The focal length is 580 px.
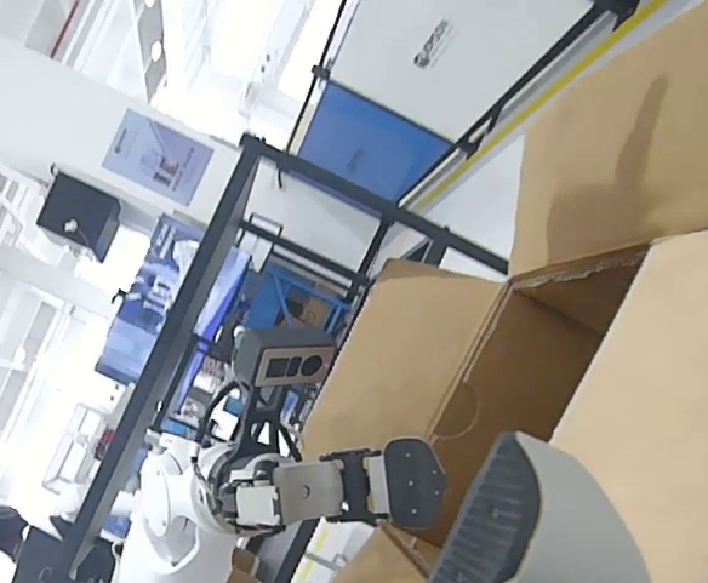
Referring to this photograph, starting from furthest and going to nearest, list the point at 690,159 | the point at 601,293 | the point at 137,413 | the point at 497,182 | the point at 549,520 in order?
the point at 497,182
the point at 137,413
the point at 601,293
the point at 690,159
the point at 549,520

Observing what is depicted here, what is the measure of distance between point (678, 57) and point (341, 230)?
4191 mm

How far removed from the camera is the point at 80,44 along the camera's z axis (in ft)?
16.217

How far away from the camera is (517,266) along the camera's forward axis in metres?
0.506

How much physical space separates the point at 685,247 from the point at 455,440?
0.841ft

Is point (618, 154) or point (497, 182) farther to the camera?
point (497, 182)

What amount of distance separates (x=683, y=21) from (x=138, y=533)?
51.1 cm

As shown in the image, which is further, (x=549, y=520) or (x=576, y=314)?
(x=576, y=314)

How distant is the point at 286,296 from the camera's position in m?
3.787

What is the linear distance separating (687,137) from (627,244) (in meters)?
0.060

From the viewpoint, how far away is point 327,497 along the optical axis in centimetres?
38.4

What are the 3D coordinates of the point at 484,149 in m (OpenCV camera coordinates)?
(0.701, -0.739, 3.698)

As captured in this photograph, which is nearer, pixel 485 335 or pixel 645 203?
pixel 645 203

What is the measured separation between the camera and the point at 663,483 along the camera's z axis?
0.798 ft

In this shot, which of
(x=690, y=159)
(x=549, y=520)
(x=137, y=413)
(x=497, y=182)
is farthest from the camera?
(x=497, y=182)

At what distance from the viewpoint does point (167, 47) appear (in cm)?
589.5

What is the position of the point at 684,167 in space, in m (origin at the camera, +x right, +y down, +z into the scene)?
(0.158, -0.056, 0.336)

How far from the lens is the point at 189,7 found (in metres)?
5.910

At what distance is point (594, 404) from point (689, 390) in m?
0.051

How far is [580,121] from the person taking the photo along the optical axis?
437mm

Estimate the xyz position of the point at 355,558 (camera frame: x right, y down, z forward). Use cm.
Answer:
(0.5, 23.3, 48.1)

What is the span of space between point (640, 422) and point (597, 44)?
2978 mm

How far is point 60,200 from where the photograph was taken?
3913 millimetres
